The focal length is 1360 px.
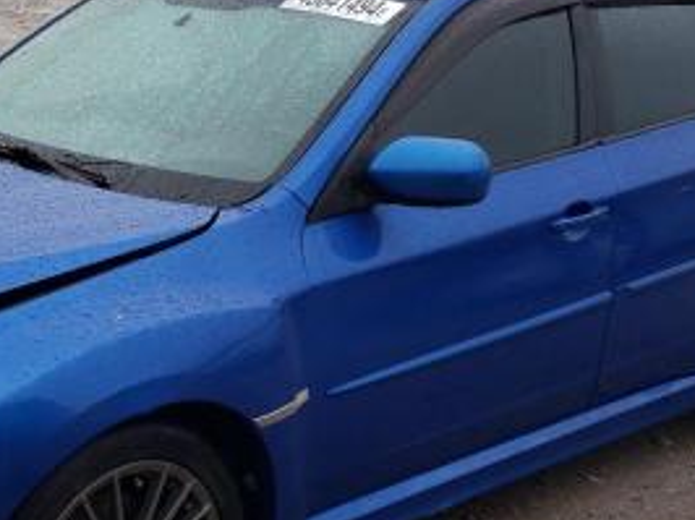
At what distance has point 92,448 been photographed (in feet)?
8.93

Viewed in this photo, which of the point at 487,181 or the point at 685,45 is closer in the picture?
the point at 487,181

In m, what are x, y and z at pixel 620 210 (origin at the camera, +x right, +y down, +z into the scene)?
(0.77, -0.14, 3.99)

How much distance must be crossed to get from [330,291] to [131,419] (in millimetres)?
625

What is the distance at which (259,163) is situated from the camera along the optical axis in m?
3.30

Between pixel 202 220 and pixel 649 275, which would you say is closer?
pixel 202 220

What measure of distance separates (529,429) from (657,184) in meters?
0.83

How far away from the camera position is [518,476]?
391 centimetres

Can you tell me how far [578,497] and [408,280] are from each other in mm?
1388

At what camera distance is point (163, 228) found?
3021mm

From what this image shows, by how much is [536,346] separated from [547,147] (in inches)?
21.7

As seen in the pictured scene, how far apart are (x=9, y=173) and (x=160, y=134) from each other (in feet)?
1.33

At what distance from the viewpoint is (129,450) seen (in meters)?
2.79

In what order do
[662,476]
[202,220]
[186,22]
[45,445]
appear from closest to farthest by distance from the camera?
1. [45,445]
2. [202,220]
3. [186,22]
4. [662,476]

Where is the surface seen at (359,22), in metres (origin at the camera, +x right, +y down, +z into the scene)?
(0.03, -0.63, 3.63)

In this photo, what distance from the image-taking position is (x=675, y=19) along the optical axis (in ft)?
14.7

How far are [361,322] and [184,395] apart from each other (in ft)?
1.93

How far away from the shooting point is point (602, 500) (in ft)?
14.5

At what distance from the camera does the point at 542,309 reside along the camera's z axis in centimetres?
376

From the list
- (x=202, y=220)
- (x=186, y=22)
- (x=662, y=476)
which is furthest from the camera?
(x=662, y=476)

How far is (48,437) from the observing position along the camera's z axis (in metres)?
2.60

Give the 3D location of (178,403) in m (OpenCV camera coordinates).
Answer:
(-0.36, 0.31, 2.88)

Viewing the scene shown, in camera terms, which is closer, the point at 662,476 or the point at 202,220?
the point at 202,220
